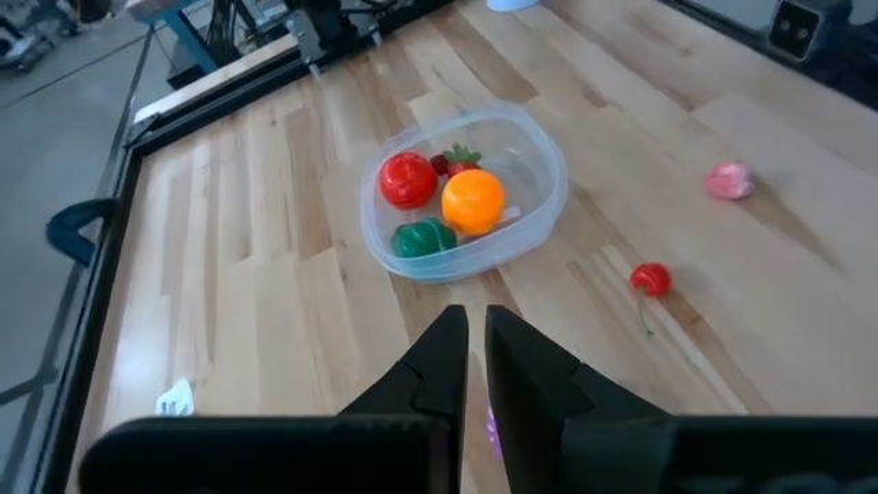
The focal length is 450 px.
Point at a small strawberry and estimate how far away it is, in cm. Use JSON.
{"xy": [461, 158], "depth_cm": 42.0}
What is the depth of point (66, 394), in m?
0.406
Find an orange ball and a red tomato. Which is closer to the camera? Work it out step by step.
Orange ball: at (473, 196), depth ≈ 35.5 cm
Red tomato: at (406, 177), depth ≈ 39.9 cm
Compare the depths: 35.5 < 39.9
Closer to the camera: orange ball
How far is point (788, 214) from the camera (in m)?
0.311
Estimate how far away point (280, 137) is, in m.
0.591
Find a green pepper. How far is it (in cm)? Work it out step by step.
Location: (425, 238)
Edge pixels: (391, 245), (453, 230)
Apparent size = √((453 - 391)² + (245 - 230)²) = 64 px
Real size ≈ 5.2 cm
Depth = focal length × real size / apparent size = 450 × 5.2 / 64 = 36.6 cm
